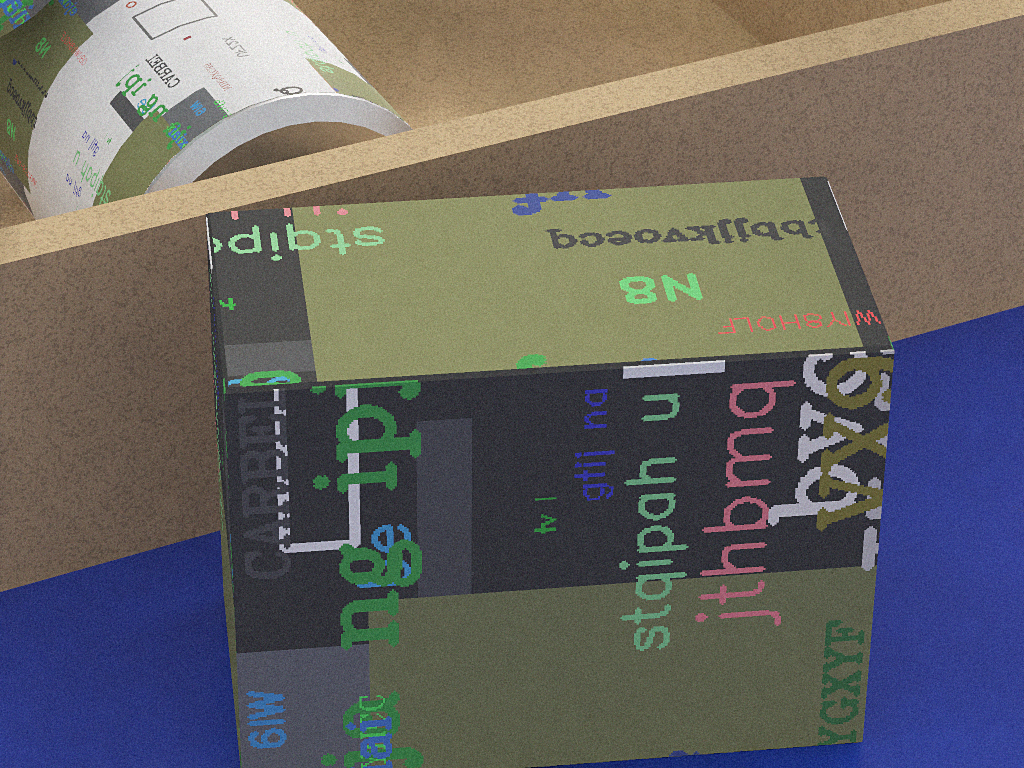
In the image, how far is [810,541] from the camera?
2.092 feet

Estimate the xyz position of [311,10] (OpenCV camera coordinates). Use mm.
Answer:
(-51, -95, 900)

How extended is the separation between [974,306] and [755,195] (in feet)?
0.465

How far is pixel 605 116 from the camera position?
0.711 meters

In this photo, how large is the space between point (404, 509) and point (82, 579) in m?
0.109

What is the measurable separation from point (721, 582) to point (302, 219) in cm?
10.1

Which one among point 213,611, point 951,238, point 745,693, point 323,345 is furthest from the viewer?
point 951,238

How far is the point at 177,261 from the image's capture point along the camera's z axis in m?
0.682

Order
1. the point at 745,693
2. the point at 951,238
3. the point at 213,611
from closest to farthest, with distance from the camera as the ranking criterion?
the point at 745,693 < the point at 213,611 < the point at 951,238

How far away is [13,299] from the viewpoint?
669mm

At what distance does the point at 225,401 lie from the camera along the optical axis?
605 mm

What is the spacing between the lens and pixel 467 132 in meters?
0.706

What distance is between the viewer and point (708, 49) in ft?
2.901

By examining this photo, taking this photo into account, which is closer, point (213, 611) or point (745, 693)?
point (745, 693)

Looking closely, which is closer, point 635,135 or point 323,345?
point 323,345

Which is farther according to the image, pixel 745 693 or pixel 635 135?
pixel 635 135

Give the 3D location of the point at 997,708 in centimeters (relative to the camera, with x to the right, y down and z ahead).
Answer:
(9.2, 6.2, 67.6)

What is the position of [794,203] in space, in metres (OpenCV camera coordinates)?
(0.052, -0.033, 0.656)

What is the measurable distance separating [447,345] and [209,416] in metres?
0.102

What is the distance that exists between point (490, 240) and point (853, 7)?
222 mm

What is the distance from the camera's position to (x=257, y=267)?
636mm

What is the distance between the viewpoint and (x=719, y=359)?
2.012ft

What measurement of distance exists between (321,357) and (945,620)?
0.155m
